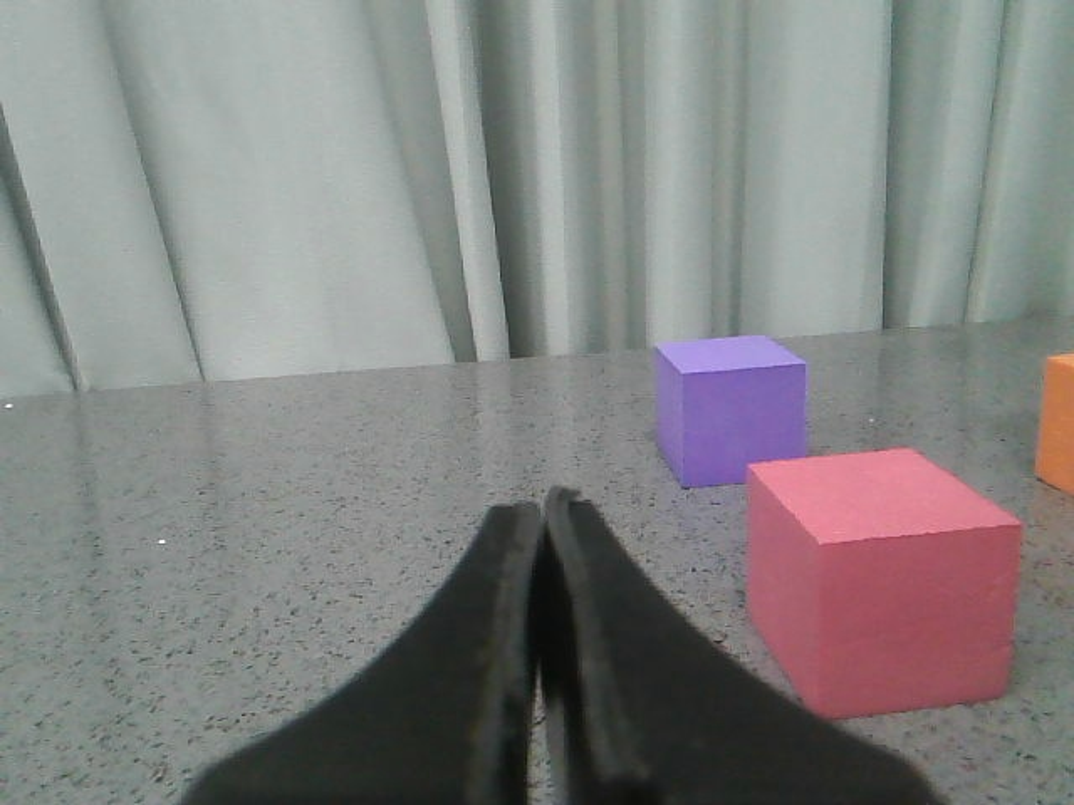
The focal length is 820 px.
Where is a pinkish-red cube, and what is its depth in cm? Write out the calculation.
Position in the image: (881, 587)
Endpoints: (747, 583), (1016, 583)
Size in the image = 1016 - 747 = 269 px
Actual size ≈ 8.5 cm
Depth = focal length × actual size / size in the image = 820 × 8.5 / 269 = 25.9 cm
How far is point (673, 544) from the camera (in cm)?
35.5
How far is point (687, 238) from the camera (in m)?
0.655
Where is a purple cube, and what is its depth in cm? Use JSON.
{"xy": [729, 393], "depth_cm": 39.5}
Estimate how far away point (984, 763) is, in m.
0.228
